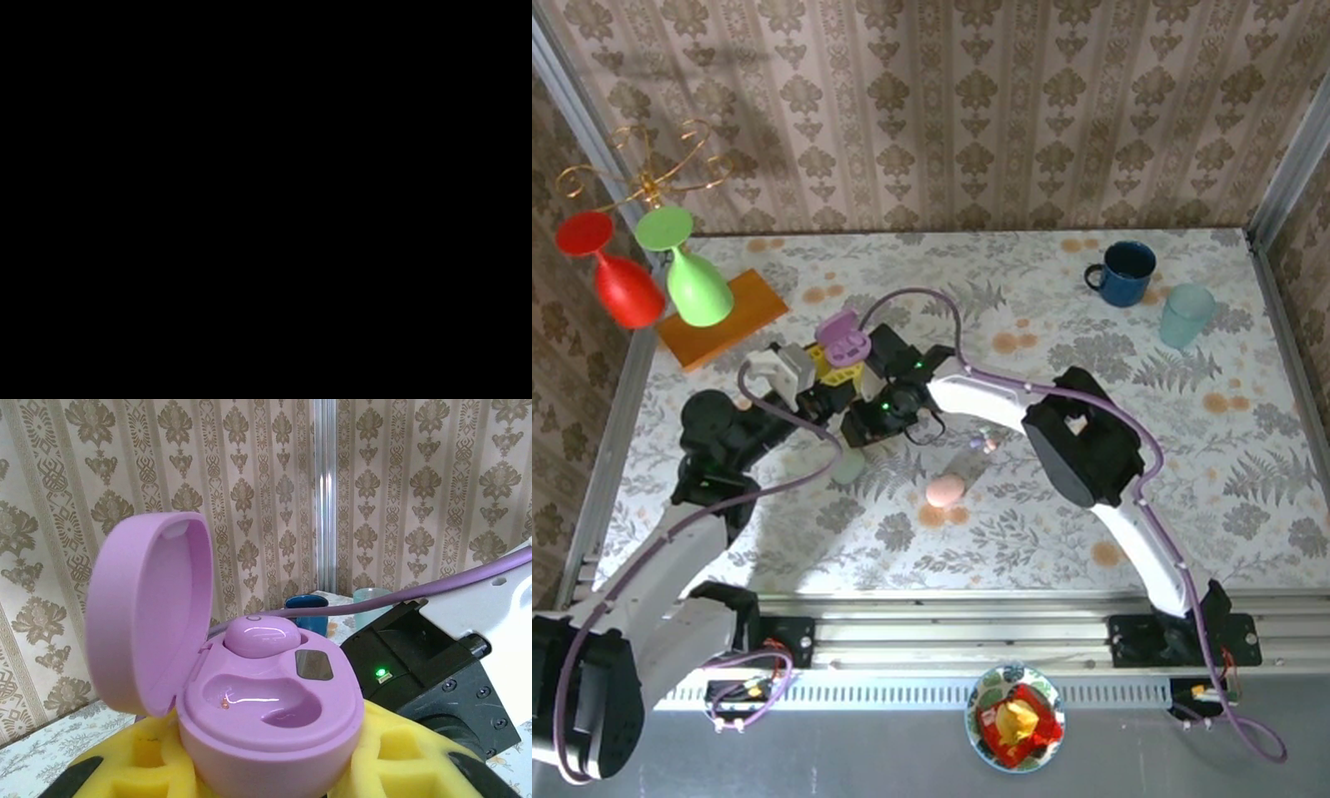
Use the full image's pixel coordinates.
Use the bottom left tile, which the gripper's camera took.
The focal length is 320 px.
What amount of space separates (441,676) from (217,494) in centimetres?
60.3

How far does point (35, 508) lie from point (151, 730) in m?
0.505

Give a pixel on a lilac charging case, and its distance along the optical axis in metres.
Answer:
[274, 727], 0.056 metres

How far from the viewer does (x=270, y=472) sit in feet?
2.462

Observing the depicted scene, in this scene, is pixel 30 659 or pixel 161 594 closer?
pixel 161 594

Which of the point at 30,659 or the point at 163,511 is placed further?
the point at 163,511

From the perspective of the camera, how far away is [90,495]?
49.1 cm

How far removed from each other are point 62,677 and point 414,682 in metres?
0.546

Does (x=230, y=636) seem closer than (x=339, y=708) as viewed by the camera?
No

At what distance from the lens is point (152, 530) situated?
0.055 m

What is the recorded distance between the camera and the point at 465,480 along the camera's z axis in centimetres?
66.9

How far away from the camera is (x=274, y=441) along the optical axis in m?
0.741

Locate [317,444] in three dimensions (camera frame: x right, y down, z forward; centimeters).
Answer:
(12.6, -40.5, 84.3)

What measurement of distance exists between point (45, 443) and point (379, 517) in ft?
2.306

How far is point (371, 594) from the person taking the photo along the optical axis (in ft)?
2.166

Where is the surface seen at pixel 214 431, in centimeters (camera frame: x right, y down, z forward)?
(-10.5, -32.6, 62.4)

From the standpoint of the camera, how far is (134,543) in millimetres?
52

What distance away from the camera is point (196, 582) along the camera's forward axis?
9.8cm
